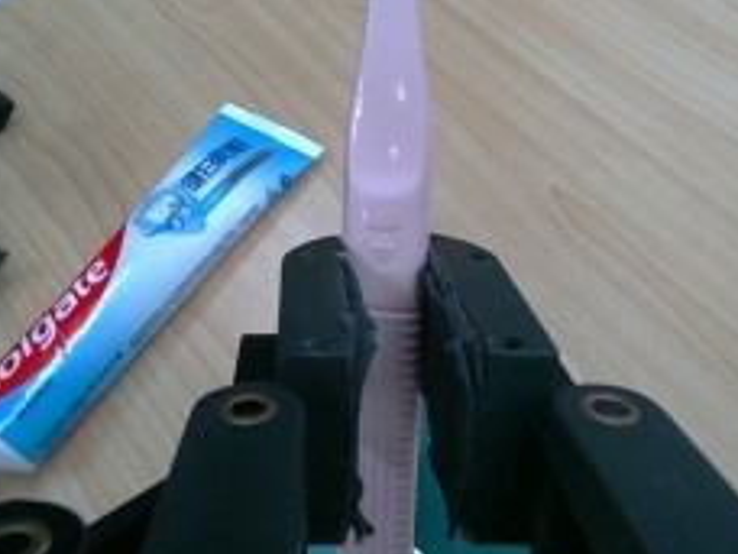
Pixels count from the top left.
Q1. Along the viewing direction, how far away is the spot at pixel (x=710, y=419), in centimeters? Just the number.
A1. 26.9

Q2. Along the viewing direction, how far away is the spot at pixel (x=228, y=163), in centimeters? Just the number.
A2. 32.0

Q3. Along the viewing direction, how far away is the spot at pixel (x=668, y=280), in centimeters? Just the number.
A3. 29.7

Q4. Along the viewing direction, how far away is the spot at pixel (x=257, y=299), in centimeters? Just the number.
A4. 30.4

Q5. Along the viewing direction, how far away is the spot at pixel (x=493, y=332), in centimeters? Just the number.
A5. 8.0

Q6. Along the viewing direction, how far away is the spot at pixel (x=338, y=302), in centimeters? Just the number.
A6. 8.5

